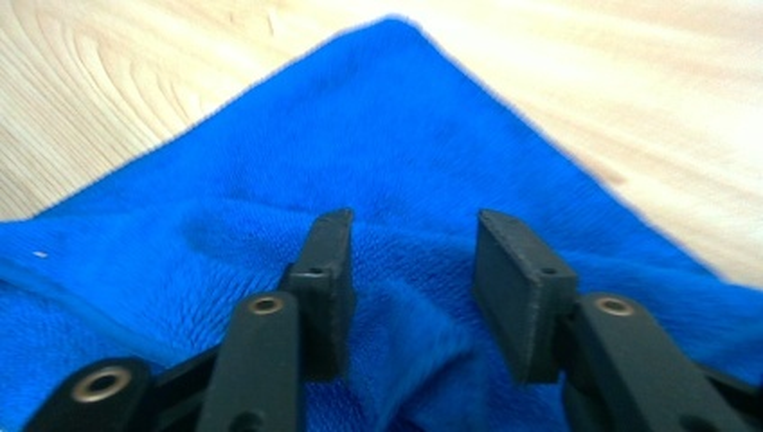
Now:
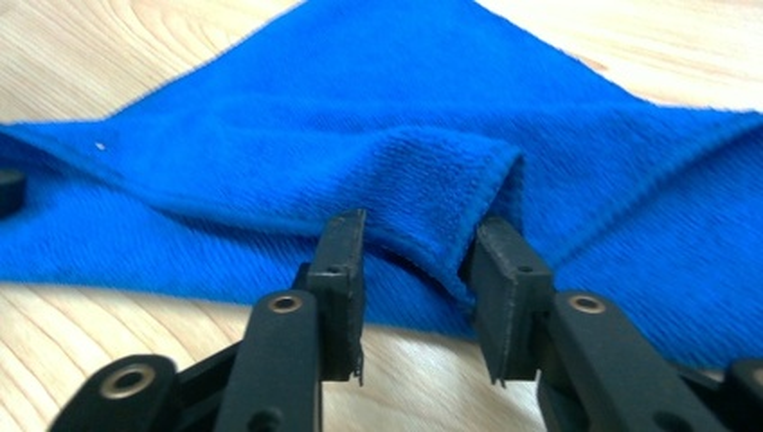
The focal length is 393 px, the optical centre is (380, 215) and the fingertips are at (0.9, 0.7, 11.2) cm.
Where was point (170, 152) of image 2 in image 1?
[119, 260]
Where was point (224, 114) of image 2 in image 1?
[184, 216]
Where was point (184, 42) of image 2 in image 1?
[154, 107]
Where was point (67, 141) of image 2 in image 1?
[4, 251]
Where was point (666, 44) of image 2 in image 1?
[693, 153]
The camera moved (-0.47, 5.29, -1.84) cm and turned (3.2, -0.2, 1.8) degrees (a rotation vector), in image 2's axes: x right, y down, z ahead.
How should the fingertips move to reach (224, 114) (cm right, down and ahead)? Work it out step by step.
In image 1: (184, 216)
Lens distortion: small
Corrected for the turn = (184, 216) rotated by (-3.2, 0.2, -1.8) degrees = (186, 244)
Shift in y = 244 - 114 = 130 px
Pixels from centre = 244 - 215 = 29 px
Depth = (focal length * move down - pixels from centre * move ahead) / shift = (393 * 5.29 - 29 * (-1.84)) / 130 = (2078.97 - (-53.36)) / 130 = 2132.33 / 130 = 16.4 cm
Right of the camera = (x - centre x) * depth / focal length = (224 - 380) * 16.4 / 393 = -6.5 cm
Down from the camera = (y - centre y) * depth / focal length = (114 - 215) * 16.4 / 393 = -4.2 cm
From the fingertips = (right, down, depth) - fingertips = (-6.5, -4.2, 16.4) - (0.9, 0.7, 11.2) = (-7.4, -4.9, 5.2) cm
Between the fingers? no
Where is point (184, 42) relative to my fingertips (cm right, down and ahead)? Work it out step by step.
In image 1: (154, 107)
Lens distortion: small
Corrected for the turn = (154, 107) rotated by (-3.2, 0.2, -1.8) degrees = (156, 137)
Shift in y = 137 - 42 = 95 px
Pixels from centre = 137 - 215 = -78 px
Depth = (focal length * move down - pixels from centre * move ahead) / shift = (393 * 5.29 - (-78) * (-1.84)) / 95 = (2078.97 - 143.52) / 95 = 1935.45 / 95 = 20.4 cm
Right of the camera: about -10.3 cm
Down from the camera: about -9.1 cm
From the fingertips = (right, down, depth) - fingertips = (-10.3, -9.1, 20.4) - (0.9, 0.7, 11.2) = (-11.2, -9.8, 9.2) cm
Between the fingers? no
